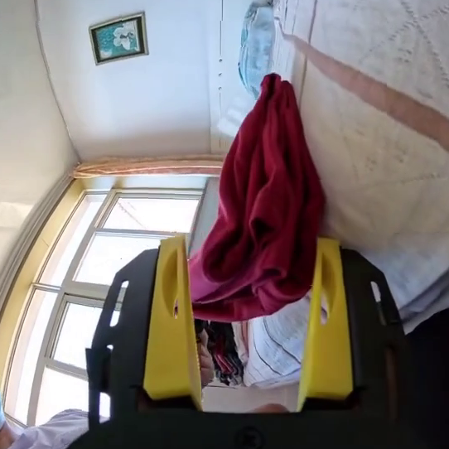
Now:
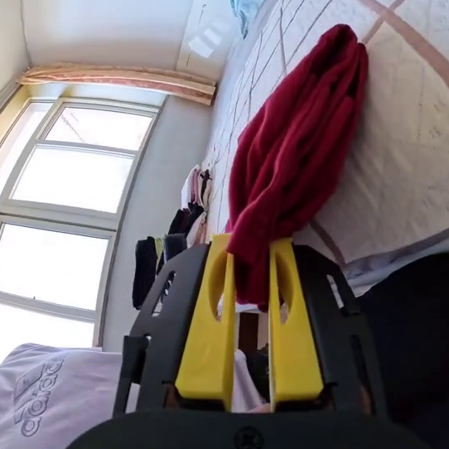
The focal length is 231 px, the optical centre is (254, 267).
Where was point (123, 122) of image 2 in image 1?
[174, 206]
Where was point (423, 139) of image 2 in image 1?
[363, 179]
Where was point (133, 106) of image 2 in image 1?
[181, 191]
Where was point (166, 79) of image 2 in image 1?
[204, 163]
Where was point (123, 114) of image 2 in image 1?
[172, 200]
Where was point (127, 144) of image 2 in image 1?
[180, 227]
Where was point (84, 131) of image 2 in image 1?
[141, 218]
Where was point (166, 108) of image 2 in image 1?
[209, 190]
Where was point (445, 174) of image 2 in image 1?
[403, 213]
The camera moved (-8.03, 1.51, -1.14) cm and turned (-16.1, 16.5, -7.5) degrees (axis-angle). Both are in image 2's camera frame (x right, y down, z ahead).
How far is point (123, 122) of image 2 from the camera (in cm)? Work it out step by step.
In image 1: (174, 206)
Lens distortion: too large to triangulate
Depth by eye ≈ 182.7 cm
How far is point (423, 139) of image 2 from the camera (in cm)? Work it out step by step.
In image 1: (363, 179)
Lens distortion: too large to triangulate
Depth by eye ≈ 11.8 cm
